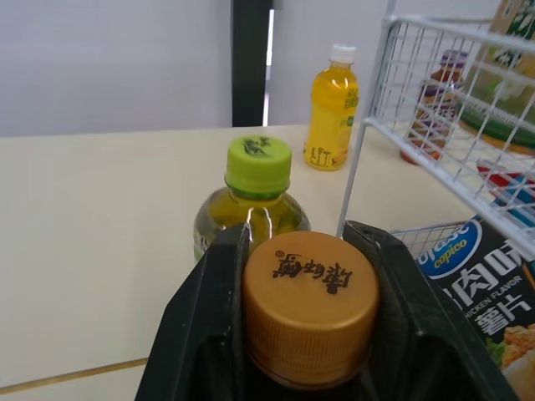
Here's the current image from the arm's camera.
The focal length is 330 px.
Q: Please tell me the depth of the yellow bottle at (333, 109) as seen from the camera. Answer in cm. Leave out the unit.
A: 41.6
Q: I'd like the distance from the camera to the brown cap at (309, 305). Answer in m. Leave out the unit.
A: 0.065
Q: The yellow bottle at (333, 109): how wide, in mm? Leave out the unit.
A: 59
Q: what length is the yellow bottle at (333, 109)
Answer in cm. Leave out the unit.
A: 15.8
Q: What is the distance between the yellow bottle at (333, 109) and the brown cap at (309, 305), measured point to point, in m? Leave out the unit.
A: 0.384
